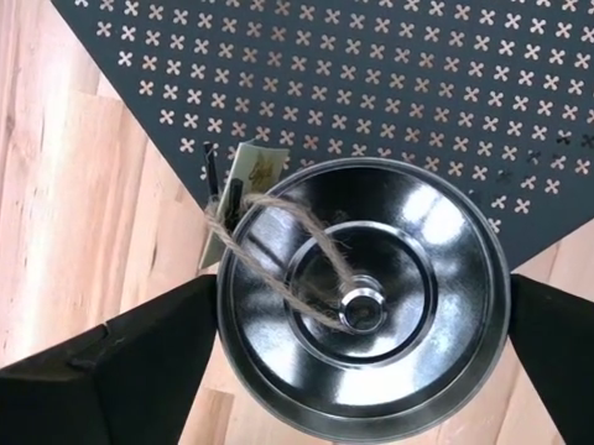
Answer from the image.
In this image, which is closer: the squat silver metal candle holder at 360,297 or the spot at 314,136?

The squat silver metal candle holder at 360,297 is the nearer one.

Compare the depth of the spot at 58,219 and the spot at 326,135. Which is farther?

The spot at 58,219, I'd say.

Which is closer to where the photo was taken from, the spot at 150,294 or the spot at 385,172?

The spot at 385,172 is closest.

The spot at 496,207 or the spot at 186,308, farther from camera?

The farther one is the spot at 496,207.

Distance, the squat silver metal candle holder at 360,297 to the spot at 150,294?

I'd say 11.6 in.

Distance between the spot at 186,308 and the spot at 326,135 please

My estimate is 4.7 in.

